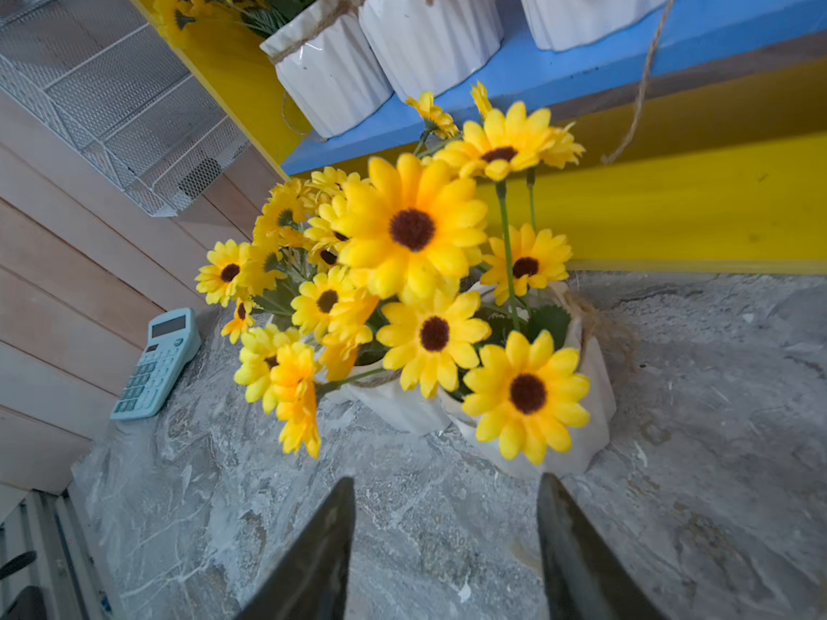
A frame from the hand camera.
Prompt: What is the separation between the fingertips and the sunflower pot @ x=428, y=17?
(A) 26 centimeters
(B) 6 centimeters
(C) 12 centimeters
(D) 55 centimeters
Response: A

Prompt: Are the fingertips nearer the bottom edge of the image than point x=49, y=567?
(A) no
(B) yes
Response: A

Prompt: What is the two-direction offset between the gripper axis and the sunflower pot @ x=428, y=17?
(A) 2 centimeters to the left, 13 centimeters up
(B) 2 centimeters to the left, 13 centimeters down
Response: A

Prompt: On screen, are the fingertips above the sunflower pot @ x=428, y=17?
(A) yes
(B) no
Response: B

